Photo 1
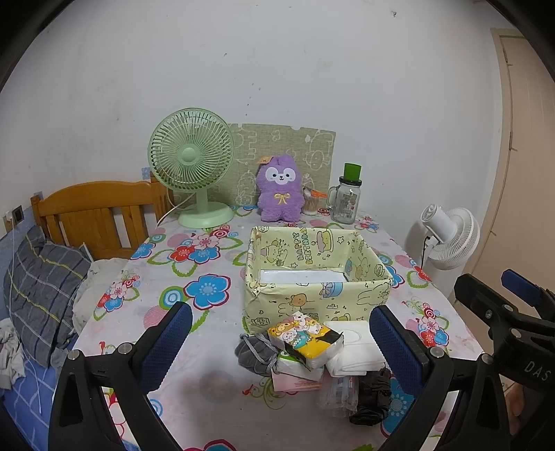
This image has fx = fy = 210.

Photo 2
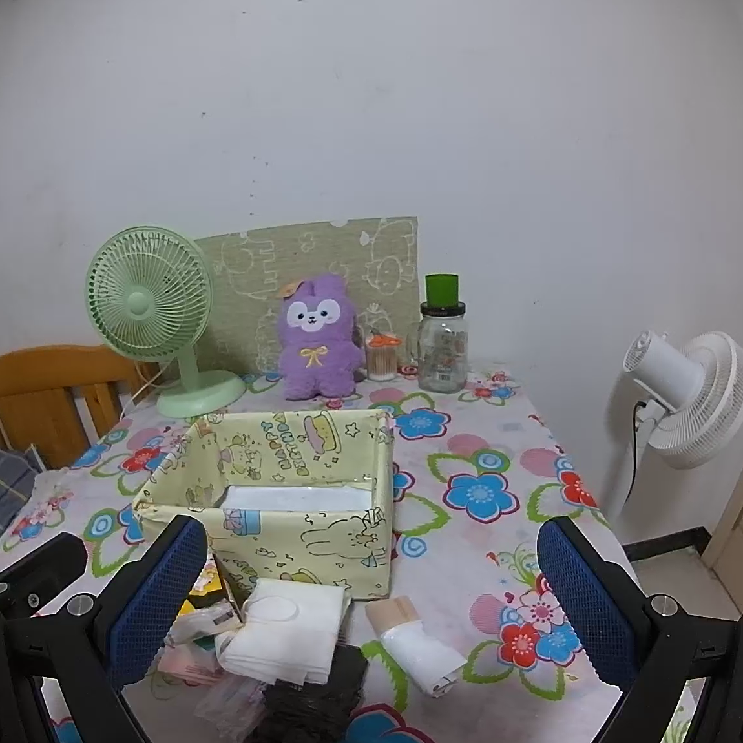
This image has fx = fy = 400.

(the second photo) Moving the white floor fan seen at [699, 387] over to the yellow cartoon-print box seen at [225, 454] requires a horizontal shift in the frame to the left.
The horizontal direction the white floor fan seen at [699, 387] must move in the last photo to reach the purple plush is left.
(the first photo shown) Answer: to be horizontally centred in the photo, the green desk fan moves right.
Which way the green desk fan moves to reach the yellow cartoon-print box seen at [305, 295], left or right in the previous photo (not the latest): right.
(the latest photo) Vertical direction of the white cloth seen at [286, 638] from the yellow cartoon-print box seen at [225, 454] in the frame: down
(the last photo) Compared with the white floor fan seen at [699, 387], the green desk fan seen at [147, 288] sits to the left in the photo.
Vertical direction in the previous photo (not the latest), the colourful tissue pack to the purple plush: up.
